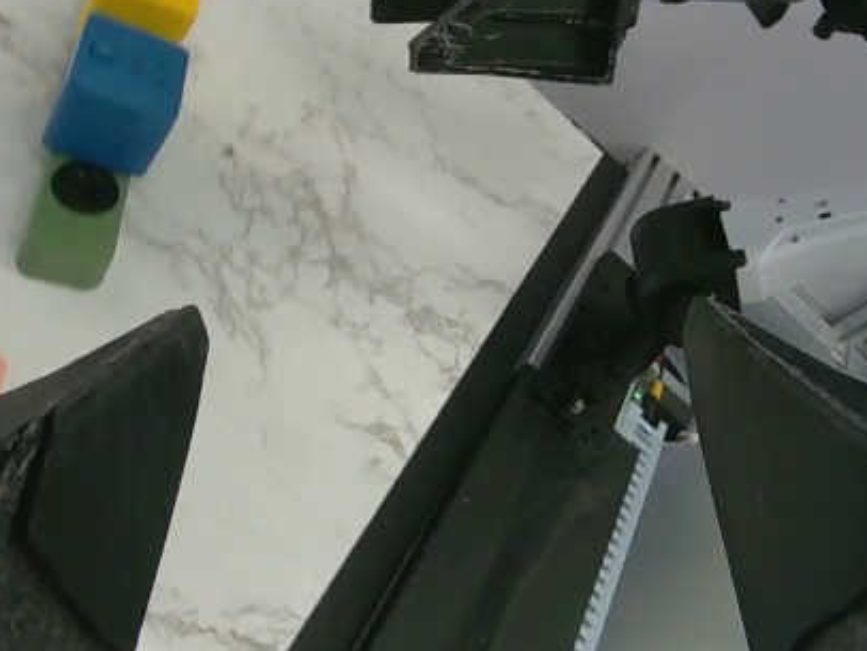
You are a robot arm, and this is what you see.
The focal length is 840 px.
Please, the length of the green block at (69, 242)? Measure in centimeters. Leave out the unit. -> 7.0
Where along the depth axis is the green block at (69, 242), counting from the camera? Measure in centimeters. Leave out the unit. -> 44.8
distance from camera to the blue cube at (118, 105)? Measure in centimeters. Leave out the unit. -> 44.5
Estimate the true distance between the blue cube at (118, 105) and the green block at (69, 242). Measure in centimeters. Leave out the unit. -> 7.8
